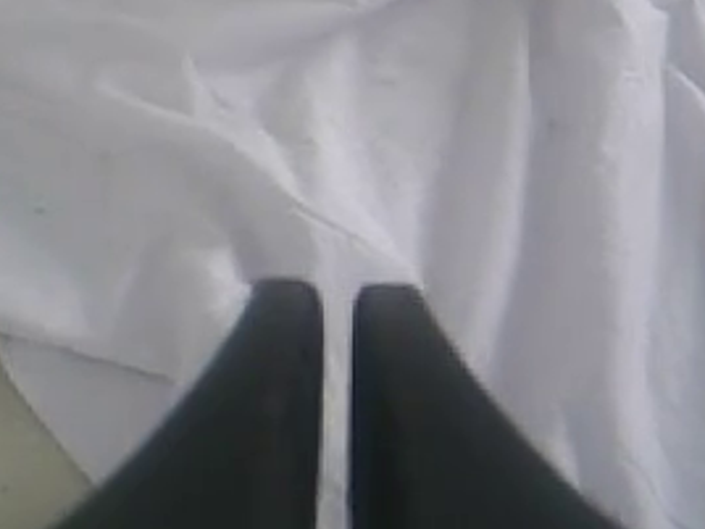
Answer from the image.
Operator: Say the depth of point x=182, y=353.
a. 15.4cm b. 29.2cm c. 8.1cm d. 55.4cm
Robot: d
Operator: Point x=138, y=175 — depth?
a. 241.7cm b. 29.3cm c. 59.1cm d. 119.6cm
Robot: c
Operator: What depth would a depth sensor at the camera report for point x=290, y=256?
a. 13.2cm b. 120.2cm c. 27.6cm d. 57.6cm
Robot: d
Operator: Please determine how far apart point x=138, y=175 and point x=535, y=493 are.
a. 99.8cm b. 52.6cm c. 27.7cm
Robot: b
